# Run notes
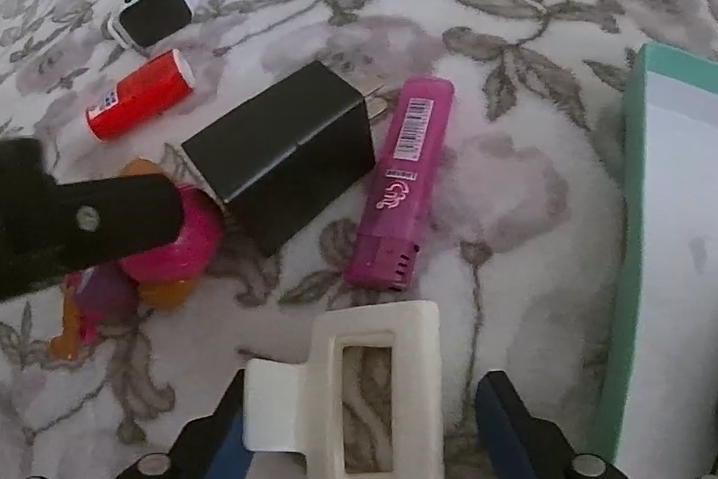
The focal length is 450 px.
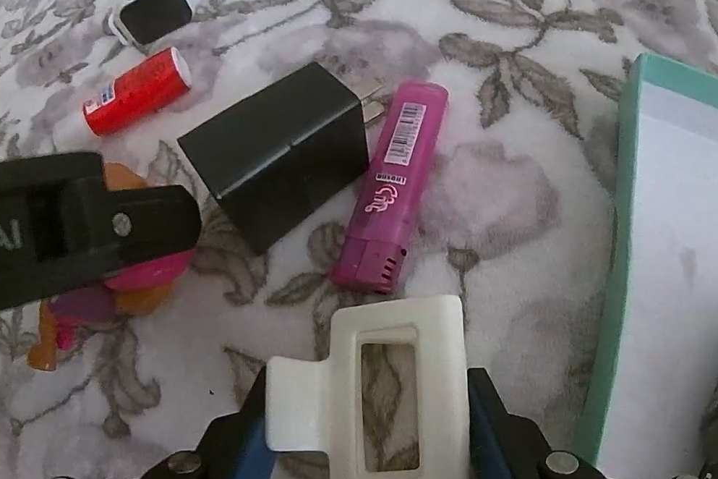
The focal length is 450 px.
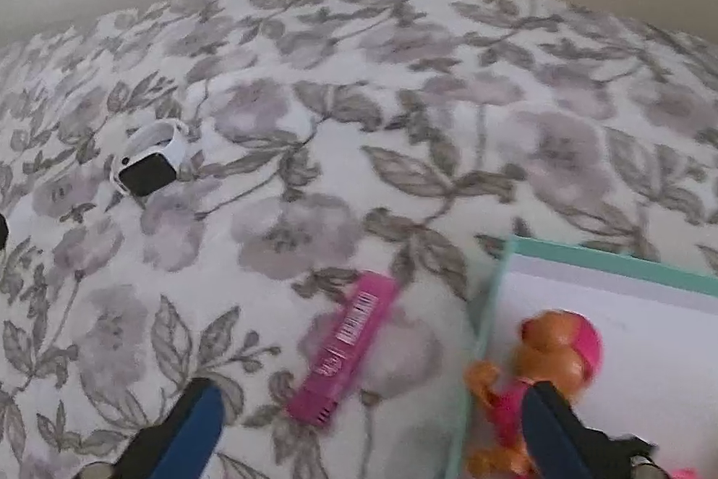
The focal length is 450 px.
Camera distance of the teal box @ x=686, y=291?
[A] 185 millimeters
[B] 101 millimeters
A
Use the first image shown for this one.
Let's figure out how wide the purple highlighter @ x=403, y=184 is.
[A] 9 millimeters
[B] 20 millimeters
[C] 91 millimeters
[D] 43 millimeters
B
